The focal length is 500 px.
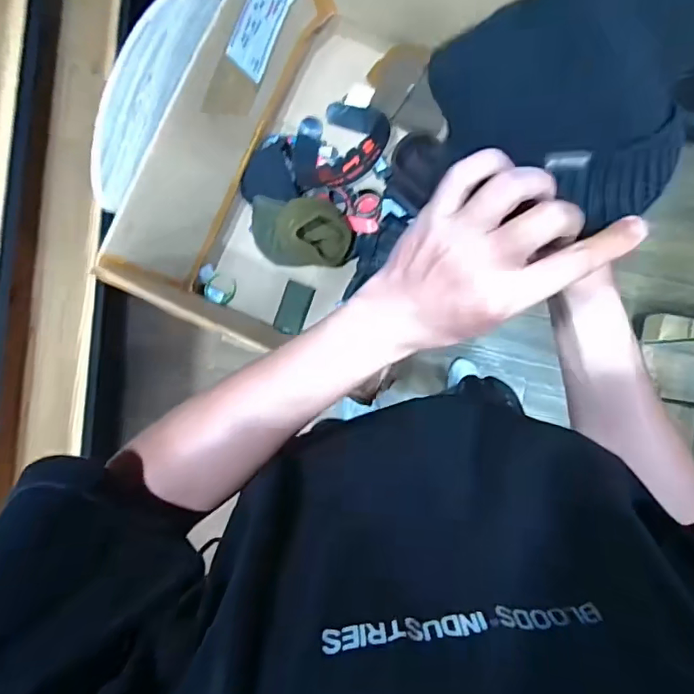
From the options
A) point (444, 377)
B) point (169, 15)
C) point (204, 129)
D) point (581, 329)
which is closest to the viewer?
point (581, 329)

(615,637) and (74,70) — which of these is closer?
(615,637)

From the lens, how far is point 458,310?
0.28m

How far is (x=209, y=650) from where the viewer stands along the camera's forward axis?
21.5 centimetres

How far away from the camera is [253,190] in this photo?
3.519 ft

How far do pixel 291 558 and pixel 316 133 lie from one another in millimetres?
1004

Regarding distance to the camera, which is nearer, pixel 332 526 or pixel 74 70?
pixel 332 526

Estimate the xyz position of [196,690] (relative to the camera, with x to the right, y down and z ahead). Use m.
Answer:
(-0.055, 0.126, 0.200)

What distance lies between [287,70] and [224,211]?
0.32 meters

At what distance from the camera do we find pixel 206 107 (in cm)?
87.0

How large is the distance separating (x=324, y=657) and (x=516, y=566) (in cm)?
10.3

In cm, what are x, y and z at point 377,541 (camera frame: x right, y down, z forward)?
(1.6, 10.0, 27.1)

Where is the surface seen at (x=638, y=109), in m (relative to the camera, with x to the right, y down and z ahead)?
(0.580, -0.473, 0.937)

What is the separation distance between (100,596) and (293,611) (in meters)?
0.10

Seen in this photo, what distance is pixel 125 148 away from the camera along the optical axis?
78.8 centimetres

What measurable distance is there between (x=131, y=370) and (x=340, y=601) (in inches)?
61.89

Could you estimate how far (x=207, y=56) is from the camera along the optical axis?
82.8cm

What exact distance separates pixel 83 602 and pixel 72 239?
96.5cm

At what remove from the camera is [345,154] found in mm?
1085

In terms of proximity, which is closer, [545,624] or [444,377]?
[545,624]

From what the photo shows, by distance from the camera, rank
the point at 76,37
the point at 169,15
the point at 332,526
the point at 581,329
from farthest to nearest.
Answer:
the point at 76,37
the point at 169,15
the point at 581,329
the point at 332,526

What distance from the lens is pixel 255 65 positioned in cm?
92.3

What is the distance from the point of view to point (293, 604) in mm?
232
